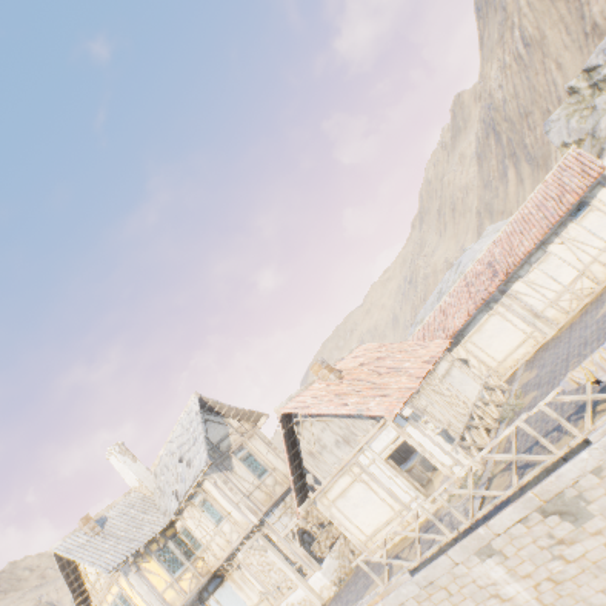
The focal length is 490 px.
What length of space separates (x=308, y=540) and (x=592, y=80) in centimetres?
2848

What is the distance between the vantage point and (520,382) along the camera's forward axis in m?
20.7

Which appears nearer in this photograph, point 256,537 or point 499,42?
point 256,537

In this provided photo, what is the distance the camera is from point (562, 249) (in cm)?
2162

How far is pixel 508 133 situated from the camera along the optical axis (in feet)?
226

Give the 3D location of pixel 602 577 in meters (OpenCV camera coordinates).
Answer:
(6.27, 5.90, 11.09)

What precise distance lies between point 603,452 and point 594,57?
26.6 metres

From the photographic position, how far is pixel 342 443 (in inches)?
687

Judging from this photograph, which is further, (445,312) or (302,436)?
(445,312)

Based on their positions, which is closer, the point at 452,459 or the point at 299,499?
the point at 452,459

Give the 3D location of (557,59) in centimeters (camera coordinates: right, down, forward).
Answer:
(2573, -2499, 5588)

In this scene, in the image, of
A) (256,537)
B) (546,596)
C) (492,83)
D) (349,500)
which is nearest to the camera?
(546,596)

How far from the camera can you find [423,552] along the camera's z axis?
45.9ft

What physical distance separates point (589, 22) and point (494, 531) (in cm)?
5362

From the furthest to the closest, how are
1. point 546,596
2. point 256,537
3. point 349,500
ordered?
1. point 256,537
2. point 349,500
3. point 546,596

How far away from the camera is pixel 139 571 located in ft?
65.7

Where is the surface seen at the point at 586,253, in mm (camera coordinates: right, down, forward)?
(11063, -1890, 21252)

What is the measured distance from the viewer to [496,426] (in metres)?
17.4

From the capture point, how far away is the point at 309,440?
18064mm

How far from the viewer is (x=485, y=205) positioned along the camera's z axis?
268ft

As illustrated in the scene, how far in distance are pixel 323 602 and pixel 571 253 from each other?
17256mm

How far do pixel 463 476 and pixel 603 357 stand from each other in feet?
23.4

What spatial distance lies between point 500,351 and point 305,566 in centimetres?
1284
